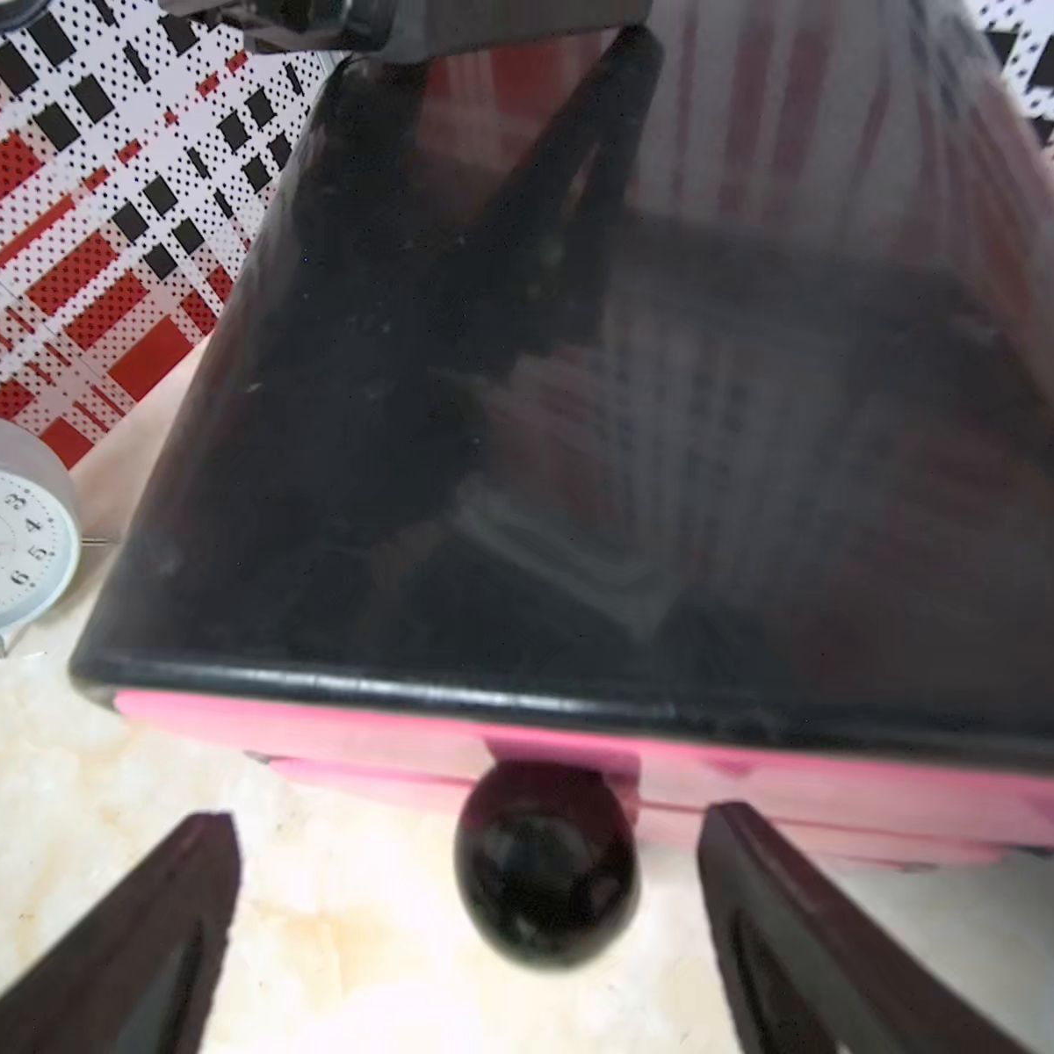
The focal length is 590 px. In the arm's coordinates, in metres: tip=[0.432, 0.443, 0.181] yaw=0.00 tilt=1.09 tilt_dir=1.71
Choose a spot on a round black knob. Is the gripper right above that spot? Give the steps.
Round black knob: pixel (545, 847)
Going straight down, the gripper lands at: (463, 855)
Error right in the picture ≈ 0.013 m
Error up in the picture ≈ 0.000 m
Picture right, in the arm's axes = (cos(yaw), sin(yaw)) = (cos(0.00), sin(0.00)) = (1.000, 0.000)
Picture up, in the arm's axes = (-sin(yaw), cos(yaw)) = (0.000, 1.000)
Move = error right * picture right + error up * picture up = 0.013 * (1.000, 0.000) + 0.000 * (0.000, 1.000) = (0.013, 0.000) m
Target = tip + move = (0.432, 0.443) + (0.013, 0.000) = (0.445, 0.443) m
Length of the move = sqrt(0.013^2 + 0.000^2) = 0.013 m
Lined up (within 0.02 m)? 0.013 < 0.02, so yes
